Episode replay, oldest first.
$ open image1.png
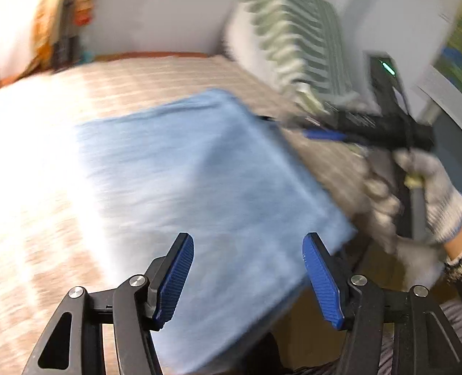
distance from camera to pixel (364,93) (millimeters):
981
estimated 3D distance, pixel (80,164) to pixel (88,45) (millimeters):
381
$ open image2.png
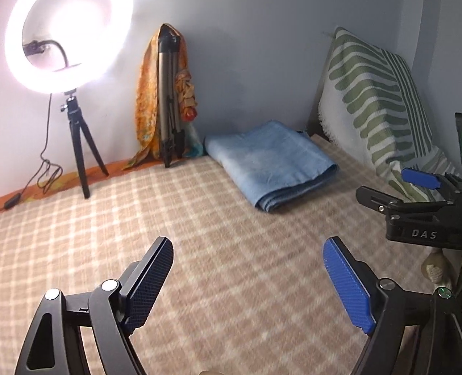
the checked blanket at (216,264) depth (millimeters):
331
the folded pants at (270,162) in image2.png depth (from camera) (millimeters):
496
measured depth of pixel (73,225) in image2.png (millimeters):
359
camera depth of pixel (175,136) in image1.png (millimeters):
231
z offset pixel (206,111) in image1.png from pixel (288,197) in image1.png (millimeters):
34
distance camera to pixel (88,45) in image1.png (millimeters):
354
